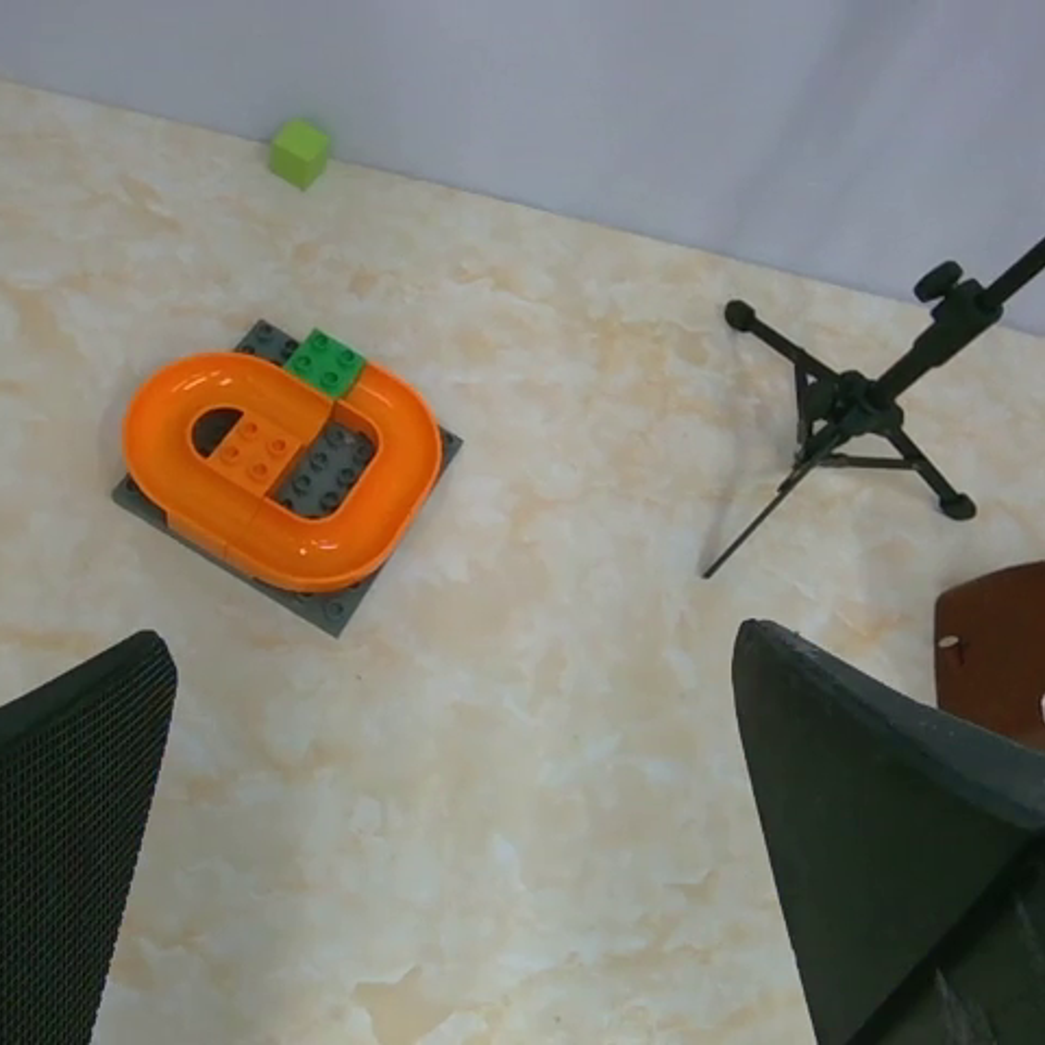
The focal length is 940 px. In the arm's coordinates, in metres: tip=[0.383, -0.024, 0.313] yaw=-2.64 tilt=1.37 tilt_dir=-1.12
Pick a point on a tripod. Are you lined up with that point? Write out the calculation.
Tripod: pixel (867, 414)
Where the gripper would land if it went straight down: (293, 885)
Offset right in the image ~ 0.271 m
Offset up in the image ~ 0.231 m
Image right, in the arm's axes = (cos(yaw), sin(yaw)) = (cos(-2.64), sin(-2.64)) = (-0.877, -0.481)
Image up, in the arm's axes = (-sin(yaw), cos(yaw)) = (0.481, -0.877)
Move = offset right * image right + offset up * image up = 0.271 * (-0.877, -0.481) + 0.231 * (0.481, -0.877) = (-0.127, -0.333) m
Goal = tip + move = (0.383, -0.024) + (-0.127, -0.333) = (0.256, -0.357) m
Distance to move = sqrt((-0.127)**2 + (-0.333)**2) = 0.356 m
Lined up (within 0.02 m)? 0.356 >= 0.02, so no
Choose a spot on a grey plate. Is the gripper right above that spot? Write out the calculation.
Grey plate: pixel (340, 601)
Where the gripper would land if it went straight down: (293, 885)
Offset right in the image ~ 0.010 m
Offset up in the image ~ 0.127 m
Image right, in the arm's axes = (cos(yaw), sin(yaw)) = (cos(-2.64), sin(-2.64)) = (-0.877, -0.481)
Image up, in the arm's axes = (-sin(yaw), cos(yaw)) = (0.481, -0.877)
Move = offset right * image right + offset up * image up = 0.010 * (-0.877, -0.481) + 0.127 * (0.481, -0.877) = (0.052, -0.116) m
Goal = tip + move = (0.383, -0.024) + (0.052, -0.116) = (0.435, -0.140) m
Distance to move = sqrt(0.052**2 + (-0.116)**2) = 0.127 m
Lined up (within 0.02 m)? 0.127 >= 0.02, so no
